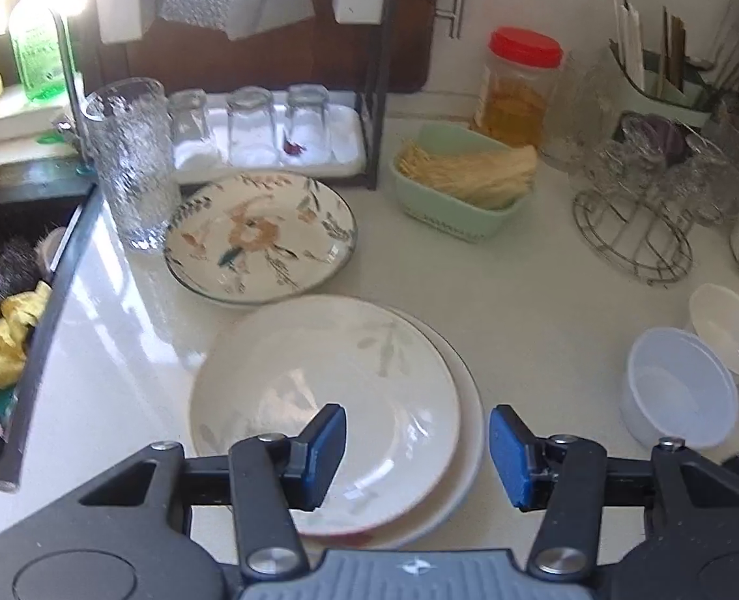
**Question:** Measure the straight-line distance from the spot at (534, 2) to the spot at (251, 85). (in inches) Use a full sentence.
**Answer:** In the real scene, the spot at (534, 2) and the spot at (251, 85) are separated by 15in, point to point.

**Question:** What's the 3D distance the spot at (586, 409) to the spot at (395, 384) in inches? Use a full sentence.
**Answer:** A straight line from the spot at (586, 409) to the spot at (395, 384) would be 7in long.

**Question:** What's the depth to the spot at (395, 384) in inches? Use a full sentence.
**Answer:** The distance from the camera to the spot at (395, 384) is 14in.

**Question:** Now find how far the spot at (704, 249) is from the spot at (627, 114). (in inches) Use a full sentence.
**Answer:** In the real scene, the spot at (627, 114) and the spot at (704, 249) are separated by 8in, point to point.

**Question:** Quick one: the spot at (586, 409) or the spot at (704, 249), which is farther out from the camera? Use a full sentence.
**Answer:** For the spot at (704, 249) versus the spot at (586, 409), the deeper object is the spot at (704, 249).

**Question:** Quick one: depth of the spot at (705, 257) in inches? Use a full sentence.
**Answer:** The spot at (705, 257) has a depth from the camera of 21in.

